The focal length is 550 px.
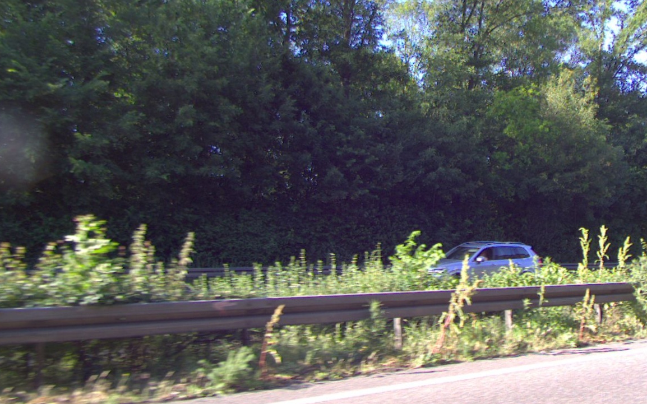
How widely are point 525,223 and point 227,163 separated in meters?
18.4

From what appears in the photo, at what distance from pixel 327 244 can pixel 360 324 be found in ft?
59.0

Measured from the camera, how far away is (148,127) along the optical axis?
69.6ft

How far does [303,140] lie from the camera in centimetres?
2381

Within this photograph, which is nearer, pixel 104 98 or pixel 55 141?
pixel 55 141

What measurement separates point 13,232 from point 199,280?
15.8 m

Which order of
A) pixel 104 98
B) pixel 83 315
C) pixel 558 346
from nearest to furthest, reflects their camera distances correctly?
pixel 83 315
pixel 558 346
pixel 104 98

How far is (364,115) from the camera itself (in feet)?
96.4

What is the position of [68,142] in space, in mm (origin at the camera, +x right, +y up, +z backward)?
(-9115, 2033, -20974)

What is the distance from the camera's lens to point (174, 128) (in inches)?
852

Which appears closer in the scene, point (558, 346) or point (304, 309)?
point (304, 309)

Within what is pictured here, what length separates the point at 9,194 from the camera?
65.2ft

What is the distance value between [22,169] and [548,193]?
2457 centimetres

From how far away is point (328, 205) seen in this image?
27.1m

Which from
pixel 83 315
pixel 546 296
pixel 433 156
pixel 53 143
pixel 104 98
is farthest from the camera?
pixel 433 156

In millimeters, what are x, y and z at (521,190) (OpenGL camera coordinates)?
(10762, 584, -29205)

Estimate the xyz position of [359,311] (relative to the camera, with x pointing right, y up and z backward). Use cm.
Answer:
(42, -123, -637)

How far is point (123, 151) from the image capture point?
2354 centimetres

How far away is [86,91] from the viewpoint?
67.5 feet

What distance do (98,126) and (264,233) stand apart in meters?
7.51

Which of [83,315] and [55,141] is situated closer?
[83,315]

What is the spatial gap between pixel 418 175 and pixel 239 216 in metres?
8.72

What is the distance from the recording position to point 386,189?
86.6 ft
